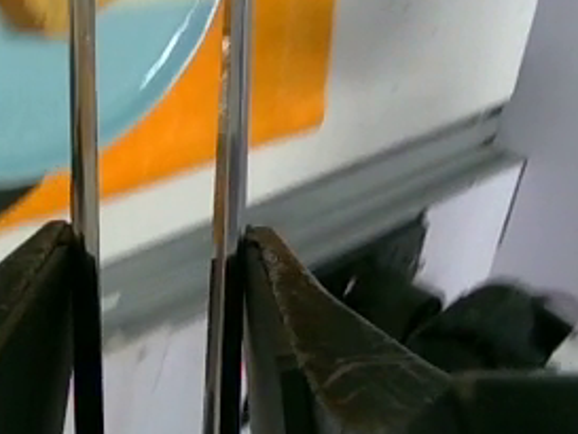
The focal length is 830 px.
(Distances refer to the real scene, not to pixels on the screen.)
distance from point (297, 350) to point (117, 430)	41.0 cm
sensor-to-point (568, 274) distance	85.3 cm
closer to camera (point (316, 346) vs point (117, 430))	Point (316, 346)
farther one between point (125, 56) and point (386, 197)	Point (386, 197)
depth to point (422, 248)	72.7 cm
point (297, 350) depth estimate	8.9 cm
true distance point (422, 248) to point (386, 197)	9.2 cm
